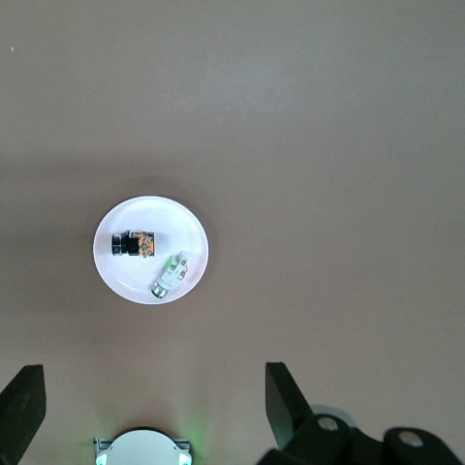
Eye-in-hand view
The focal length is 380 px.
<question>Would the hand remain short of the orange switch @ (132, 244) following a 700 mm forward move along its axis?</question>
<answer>no</answer>
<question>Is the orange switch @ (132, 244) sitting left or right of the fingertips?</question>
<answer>left</answer>
